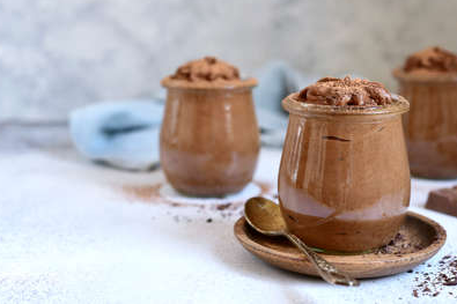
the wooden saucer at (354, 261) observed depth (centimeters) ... 54.1
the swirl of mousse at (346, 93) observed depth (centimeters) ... 56.1
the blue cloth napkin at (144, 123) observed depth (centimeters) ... 88.0
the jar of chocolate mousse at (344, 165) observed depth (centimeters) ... 55.7
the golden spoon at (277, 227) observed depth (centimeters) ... 60.1
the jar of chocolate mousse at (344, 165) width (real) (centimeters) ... 7.1
